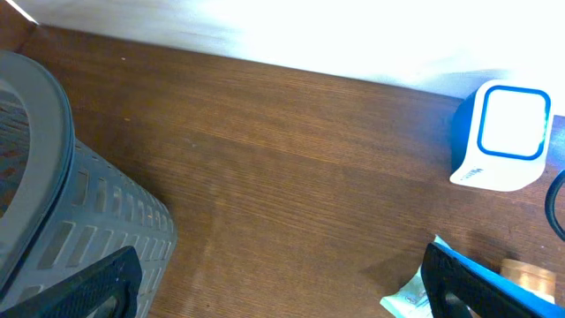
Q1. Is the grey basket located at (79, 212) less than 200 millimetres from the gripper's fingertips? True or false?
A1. true

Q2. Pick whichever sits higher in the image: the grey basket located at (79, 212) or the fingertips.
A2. the grey basket located at (79, 212)

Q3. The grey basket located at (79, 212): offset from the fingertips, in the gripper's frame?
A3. 133 millimetres left; 41 millimetres down; 81 millimetres forward

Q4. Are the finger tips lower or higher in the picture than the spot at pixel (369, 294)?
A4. higher

